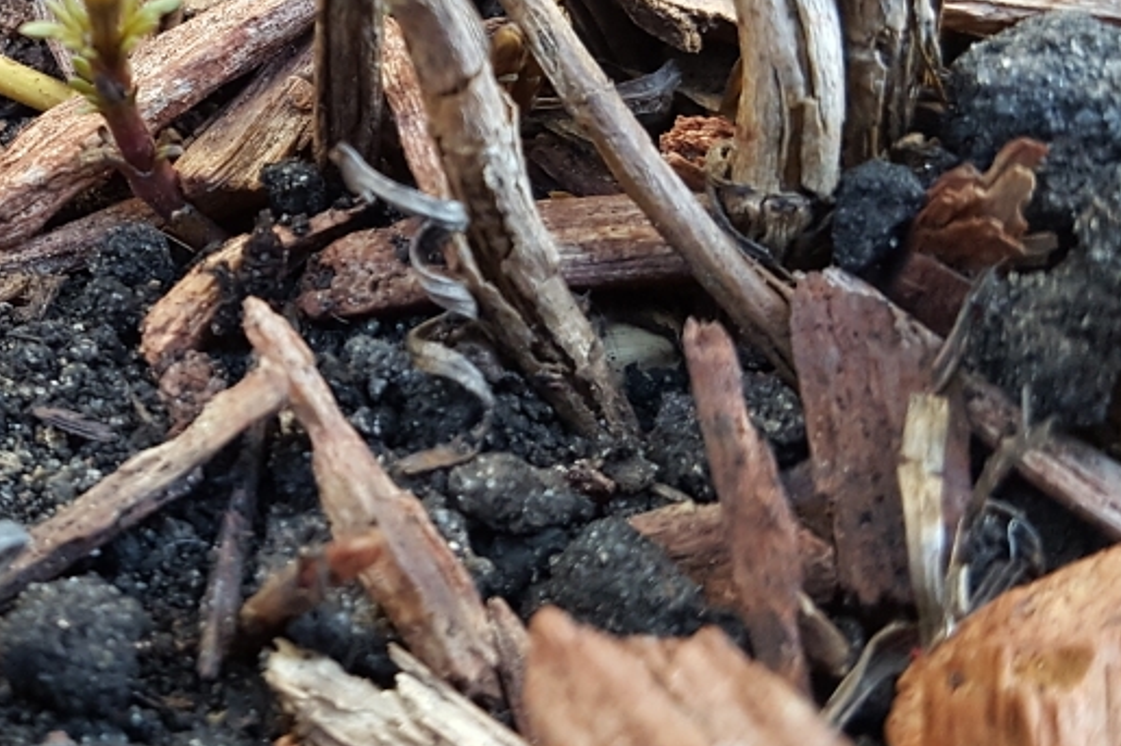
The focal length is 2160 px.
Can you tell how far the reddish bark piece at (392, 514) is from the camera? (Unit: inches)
8 inches
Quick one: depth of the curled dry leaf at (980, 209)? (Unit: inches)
8 inches
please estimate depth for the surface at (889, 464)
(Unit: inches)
8 inches
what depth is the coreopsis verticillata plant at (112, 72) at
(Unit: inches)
8 inches
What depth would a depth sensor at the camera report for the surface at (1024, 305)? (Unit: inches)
8 inches
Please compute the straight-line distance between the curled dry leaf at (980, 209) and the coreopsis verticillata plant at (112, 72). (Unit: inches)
3 inches
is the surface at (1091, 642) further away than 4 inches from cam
Yep
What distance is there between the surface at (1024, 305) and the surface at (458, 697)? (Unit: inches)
3 inches
